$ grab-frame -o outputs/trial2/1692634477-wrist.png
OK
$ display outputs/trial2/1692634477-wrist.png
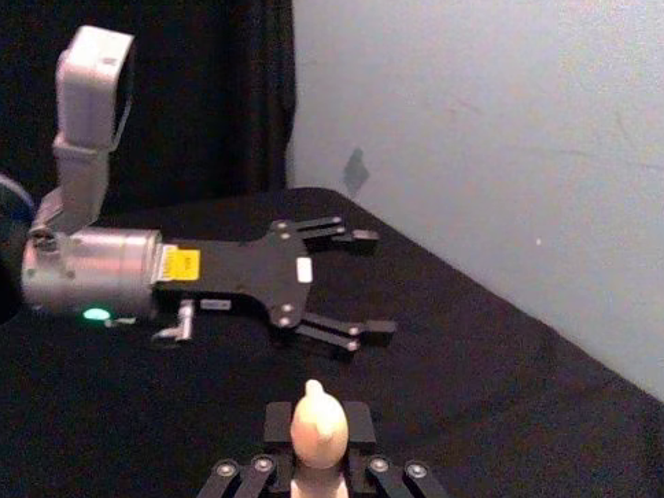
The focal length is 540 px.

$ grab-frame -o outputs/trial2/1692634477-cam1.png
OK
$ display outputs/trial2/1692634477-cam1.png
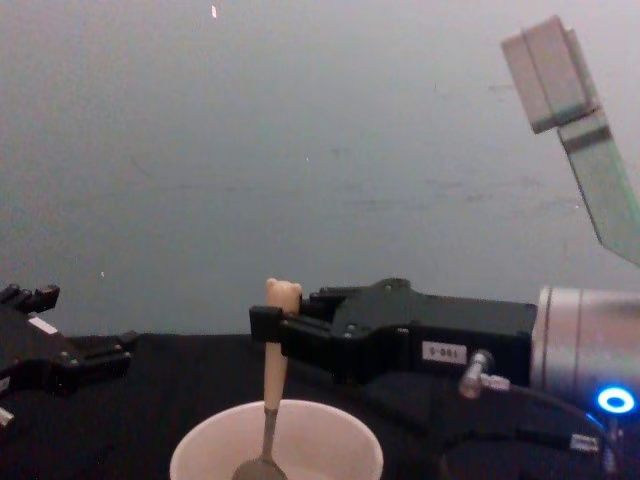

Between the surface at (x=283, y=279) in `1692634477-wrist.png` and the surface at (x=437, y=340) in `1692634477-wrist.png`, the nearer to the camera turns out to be the surface at (x=283, y=279) in `1692634477-wrist.png`.
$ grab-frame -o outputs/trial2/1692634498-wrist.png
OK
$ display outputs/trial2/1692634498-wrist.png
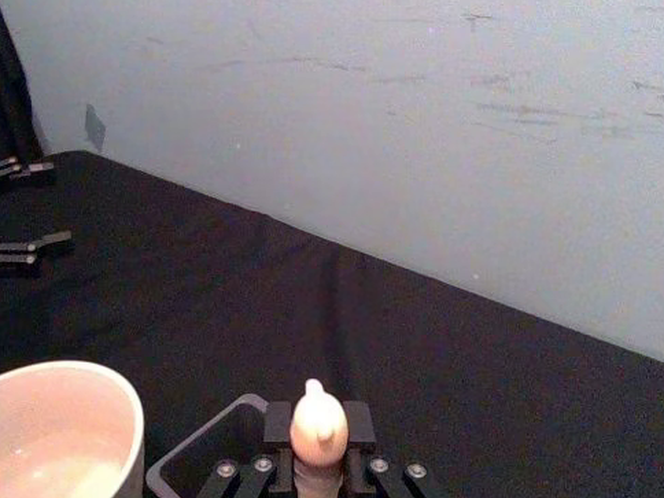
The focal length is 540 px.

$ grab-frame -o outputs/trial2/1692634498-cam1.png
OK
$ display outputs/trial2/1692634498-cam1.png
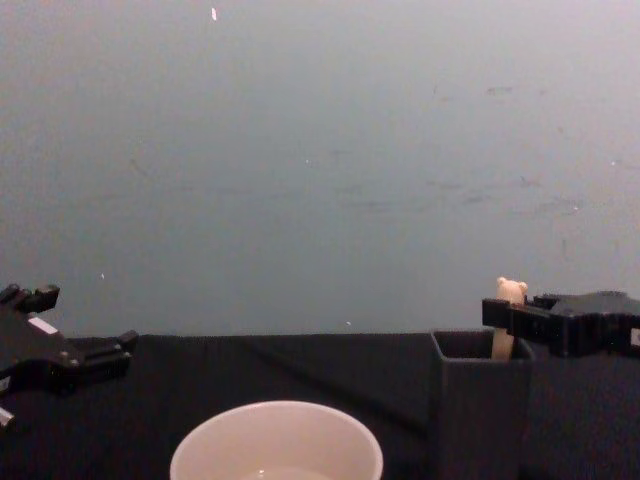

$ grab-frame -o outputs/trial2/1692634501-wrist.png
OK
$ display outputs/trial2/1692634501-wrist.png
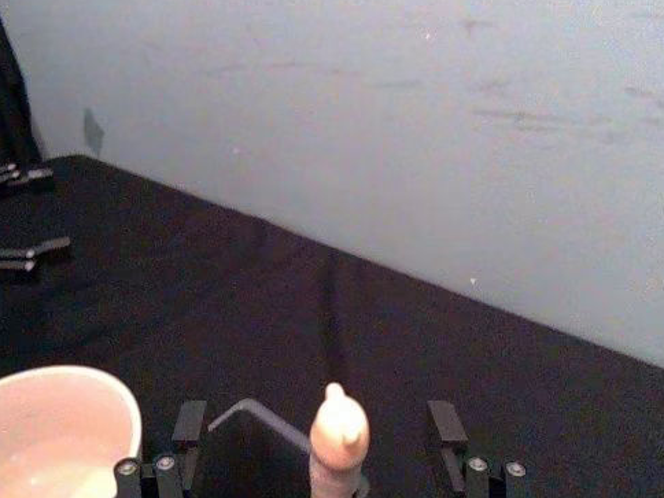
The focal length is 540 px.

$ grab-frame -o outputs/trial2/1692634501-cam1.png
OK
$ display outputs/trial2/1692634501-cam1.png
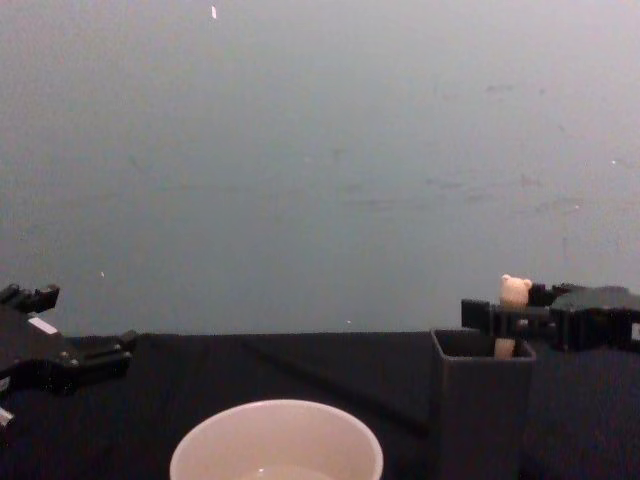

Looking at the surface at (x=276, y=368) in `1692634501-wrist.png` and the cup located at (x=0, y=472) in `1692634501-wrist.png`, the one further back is the surface at (x=276, y=368) in `1692634501-wrist.png`.
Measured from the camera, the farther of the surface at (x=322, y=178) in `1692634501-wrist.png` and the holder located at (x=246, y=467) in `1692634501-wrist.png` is the surface at (x=322, y=178) in `1692634501-wrist.png`.
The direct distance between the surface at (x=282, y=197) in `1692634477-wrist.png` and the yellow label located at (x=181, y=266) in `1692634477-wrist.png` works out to 51.0 centimetres.
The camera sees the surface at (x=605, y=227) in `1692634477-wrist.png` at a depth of 47.6 centimetres.
